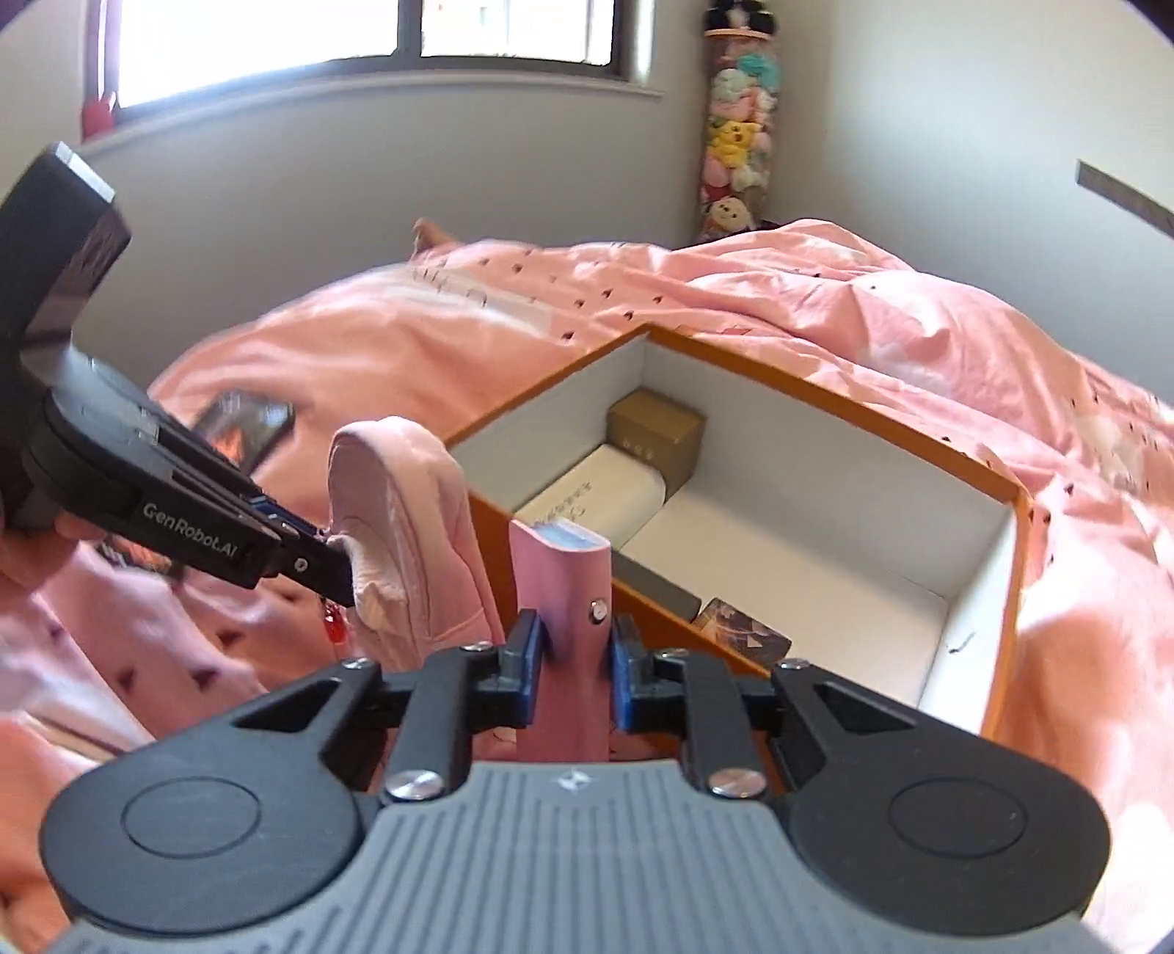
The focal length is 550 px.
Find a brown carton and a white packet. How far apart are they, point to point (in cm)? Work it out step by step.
Brown carton: pixel (657, 434), depth ≈ 38.1 cm
White packet: pixel (594, 507), depth ≈ 36.4 cm
Difference across the image ≈ 6.7 cm
Depth difference = 38.1 - 36.4 = 1.7 cm
Total distance = √(difference across the image² + depth difference²) = √(6.7² + 1.7²) = 6.9 cm
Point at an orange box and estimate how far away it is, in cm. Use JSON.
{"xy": [1010, 585], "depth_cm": 21.9}
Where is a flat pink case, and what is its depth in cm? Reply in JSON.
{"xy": [564, 624], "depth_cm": 12.7}
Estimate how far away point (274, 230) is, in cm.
104.6
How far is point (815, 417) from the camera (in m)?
0.34
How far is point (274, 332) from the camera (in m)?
0.35
